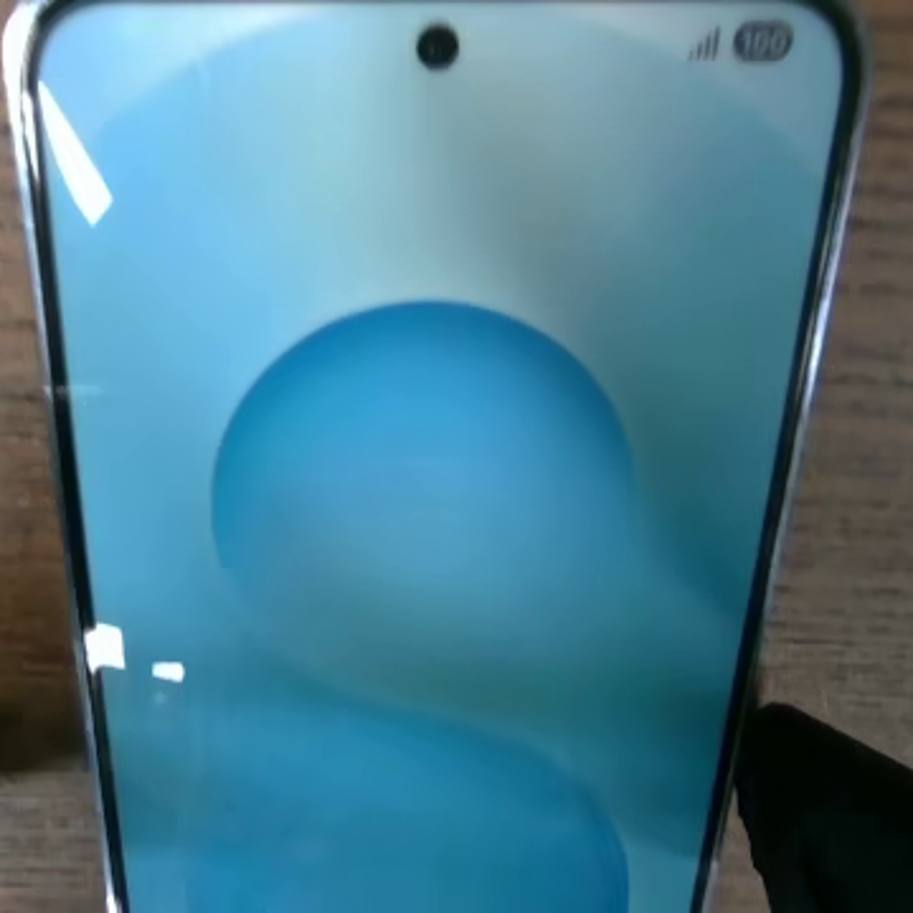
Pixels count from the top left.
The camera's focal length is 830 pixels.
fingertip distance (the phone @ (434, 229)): 59 mm
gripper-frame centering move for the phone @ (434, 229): right: 9 mm and up: 58 mm
